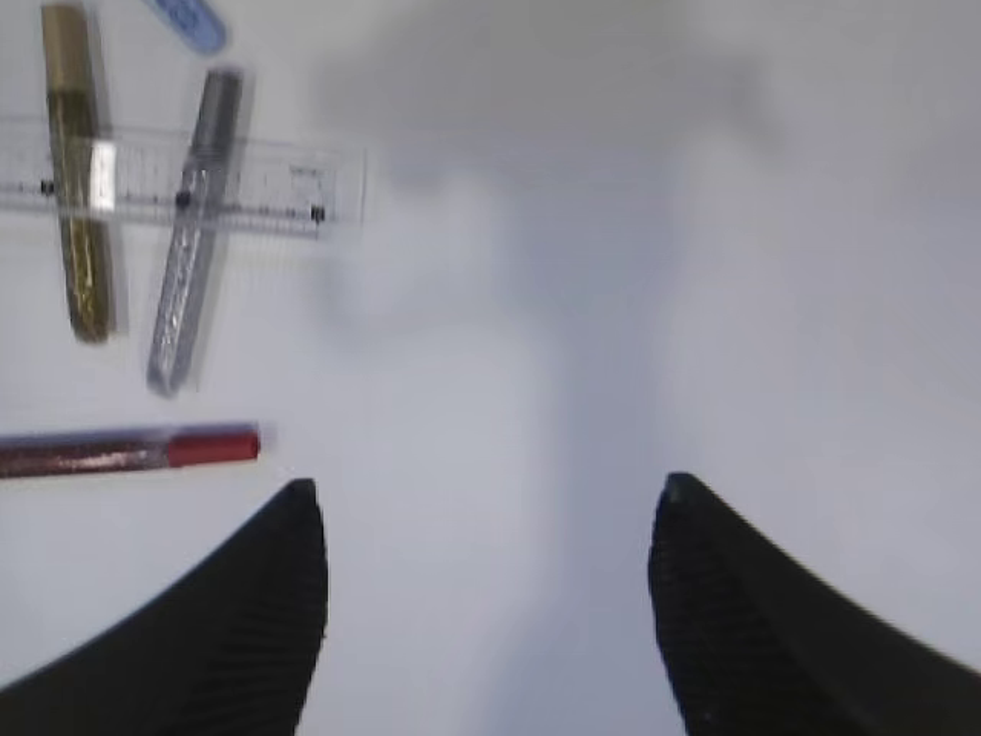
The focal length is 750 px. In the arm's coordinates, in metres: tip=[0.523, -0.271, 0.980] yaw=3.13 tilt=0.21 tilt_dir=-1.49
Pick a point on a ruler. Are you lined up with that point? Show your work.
Ruler: pixel (275, 193)
Going straight down, the gripper lands at: (486, 299)
Offset right in the picture ≈ -0.082 m
Offset up in the picture ≈ 0.042 m
Picture right, in the arm's axes = (cos(yaw), sin(yaw)) = (cos(3.13), sin(3.13)) = (-1.000, 0.012)
Picture up, in the arm's axes = (-sin(yaw), cos(yaw)) = (-0.012, -1.000)
Move = offset right * picture right + offset up * picture up = -0.082 * (-1.000, 0.012) + 0.042 * (-0.012, -1.000) = (0.081, -0.043) m
Goal = tip + move = (0.523, -0.271) + (0.081, -0.043) = (0.604, -0.314) m
Distance to move = sqrt(0.081^2 + (-0.043)^2) = 0.092 m
Lined up (within 0.02 m)? 0.092 >= 0.02, so no
